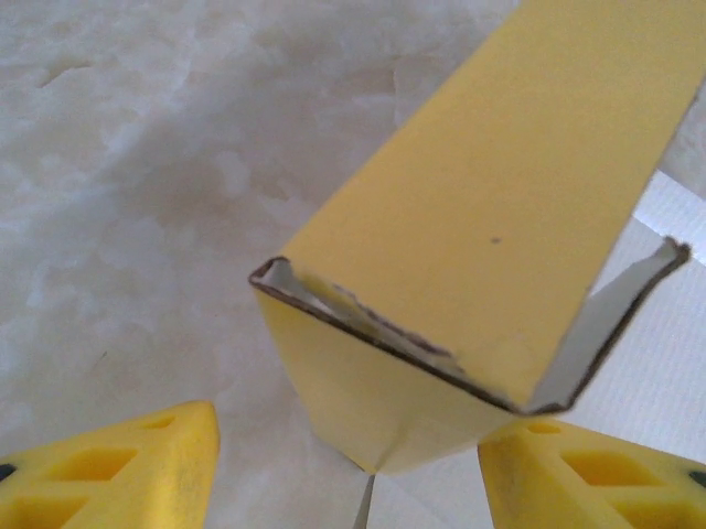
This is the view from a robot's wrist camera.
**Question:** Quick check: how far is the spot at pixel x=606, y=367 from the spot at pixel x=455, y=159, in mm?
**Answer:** 181 millimeters

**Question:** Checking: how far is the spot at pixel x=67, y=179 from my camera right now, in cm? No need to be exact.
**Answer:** 20 centimeters

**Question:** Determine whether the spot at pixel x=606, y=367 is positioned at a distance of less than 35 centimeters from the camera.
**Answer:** Yes

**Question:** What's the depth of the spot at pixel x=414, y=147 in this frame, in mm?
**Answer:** 71 millimeters

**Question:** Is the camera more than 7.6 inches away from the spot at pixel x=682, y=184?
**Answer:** Yes

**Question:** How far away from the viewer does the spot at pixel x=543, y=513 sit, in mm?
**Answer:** 66 millimeters

